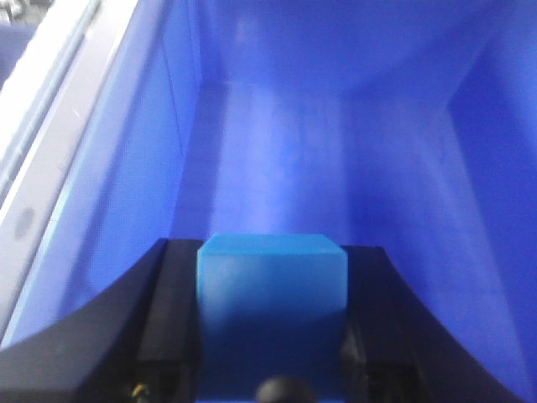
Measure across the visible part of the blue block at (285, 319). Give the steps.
Actual size ≈ 3.3 cm
Opposite edges: (200, 319), (346, 319)
Size in the image = 346 − 200 = 146 px
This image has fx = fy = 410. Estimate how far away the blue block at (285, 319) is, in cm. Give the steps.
Distance from the camera = focal length × actual size ÷ size in the image = 410 × 3.3 ÷ 146 = 9.3 cm
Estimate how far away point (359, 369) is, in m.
0.079
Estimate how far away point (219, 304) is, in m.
0.092
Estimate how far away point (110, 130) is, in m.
0.240
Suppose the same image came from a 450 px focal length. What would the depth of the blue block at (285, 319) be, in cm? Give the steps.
Distance from the camera = focal length × actual size ÷ size in the image = 450 × 3.3 ÷ 146 = 10.2 cm
